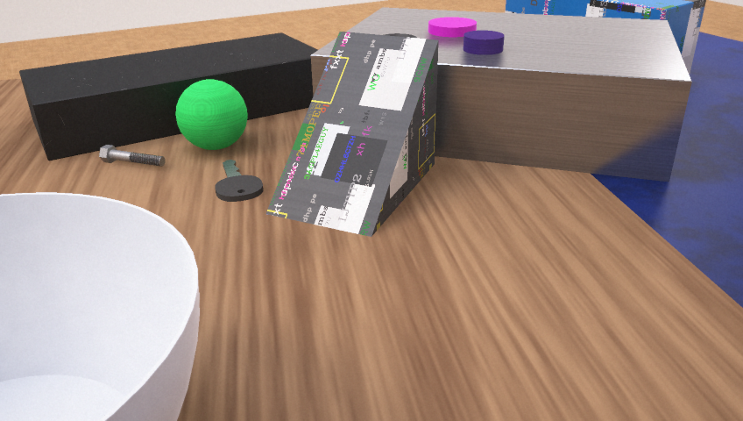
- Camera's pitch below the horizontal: 28 degrees
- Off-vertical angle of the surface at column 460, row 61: 88 degrees
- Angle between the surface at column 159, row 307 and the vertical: 21 degrees
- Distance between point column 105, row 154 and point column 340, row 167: 15.3 cm
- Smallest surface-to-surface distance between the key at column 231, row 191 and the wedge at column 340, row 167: 1.4 cm
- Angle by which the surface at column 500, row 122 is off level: 90 degrees
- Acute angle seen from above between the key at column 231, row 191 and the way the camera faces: 19 degrees
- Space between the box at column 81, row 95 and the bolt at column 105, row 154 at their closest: 1.4 cm
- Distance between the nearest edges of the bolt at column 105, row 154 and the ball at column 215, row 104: 1.9 cm
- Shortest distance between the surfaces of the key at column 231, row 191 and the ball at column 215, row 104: 1.3 cm
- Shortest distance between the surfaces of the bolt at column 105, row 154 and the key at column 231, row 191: 3.4 cm
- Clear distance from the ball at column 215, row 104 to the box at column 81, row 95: 1.4 cm
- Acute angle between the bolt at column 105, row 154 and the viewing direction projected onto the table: 71 degrees
